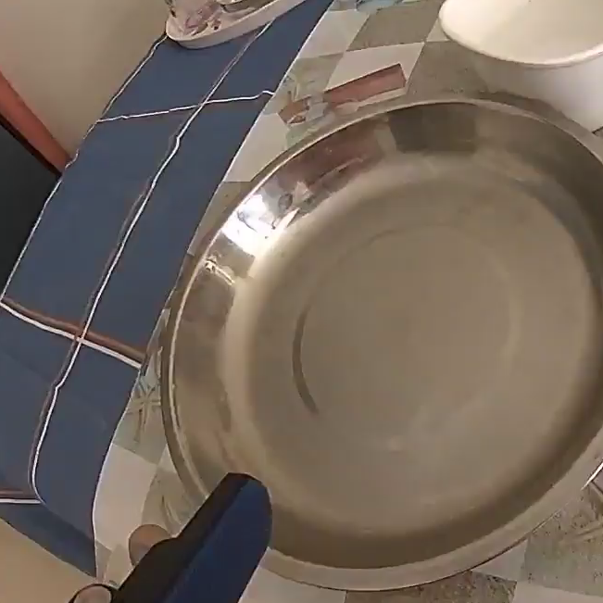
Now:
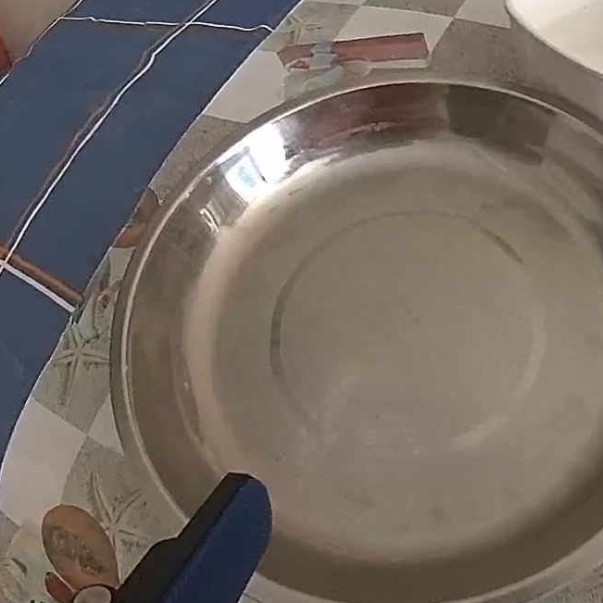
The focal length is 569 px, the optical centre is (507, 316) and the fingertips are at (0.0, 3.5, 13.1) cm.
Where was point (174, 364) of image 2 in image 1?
[215, 398]
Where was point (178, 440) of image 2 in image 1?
[221, 458]
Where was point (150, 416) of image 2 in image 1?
[199, 442]
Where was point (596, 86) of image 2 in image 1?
[531, 75]
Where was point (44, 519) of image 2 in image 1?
[130, 540]
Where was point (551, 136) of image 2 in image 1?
[505, 132]
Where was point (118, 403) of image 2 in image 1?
[170, 436]
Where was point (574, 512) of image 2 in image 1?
[550, 467]
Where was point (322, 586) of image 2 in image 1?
[340, 559]
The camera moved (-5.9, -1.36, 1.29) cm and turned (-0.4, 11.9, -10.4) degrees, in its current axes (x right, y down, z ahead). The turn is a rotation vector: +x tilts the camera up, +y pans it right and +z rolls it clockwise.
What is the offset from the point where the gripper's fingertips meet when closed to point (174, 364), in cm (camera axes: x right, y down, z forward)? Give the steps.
Same point in image 1: (215, 398)
Lens distortion: large, but it has little effect on this depth
Without the rotation = (215, 398) rotated by (0.4, -11.9, 10.4) degrees = (34, 332)
Parallax in x = 34 - 174 = -140 px
Pixels from centre = 34 - 507 = -473 px
Depth = (focal length · move right - pixels from centre · move ahead) / parallax = (569 · (-5.9) - (-473) · 1.29) / (-140) = (-3357.1 - (-610.17)) / (-140) = -2746.93 / (-140) = 19.6 cm
Right of the camera ≈ -13.1 cm
Down from the camera ≈ 1.9 cm
From the fingertips = (right, down, depth) - fingertips = (-13.1, 1.9, 19.6) - (0.0, 3.5, 13.1) = (-13.1, -1.6, 6.5) cm
Would the fingertips close on that exact spot? no
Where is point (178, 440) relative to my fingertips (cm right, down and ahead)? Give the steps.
Same point in image 1: (221, 458)
Lens distortion: large, but it has little effect on this depth
Without the rotation = (221, 458) rotated by (0.4, -11.9, 10.4) degrees = (29, 401)
Parallax in x = 29 - 178 = -149 px
Pixels from centre = 29 - 507 = -478 px
Depth = (focal length · move right - pixels from centre · move ahead) / parallax = (569 · (-5.9) - (-478) · 1.29) / (-149) = (-3357.1 - (-616.62)) / (-149) = -2740.48 / (-149) = 18.4 cm
Right of the camera ≈ -12.3 cm
Down from the camera ≈ 4.7 cm
From the fingertips = (right, down, depth) - fingertips = (-12.3, 4.7, 18.4) - (0.0, 3.5, 13.1) = (-12.3, 1.2, 5.3) cm
Would the fingertips close on that exact spot? no
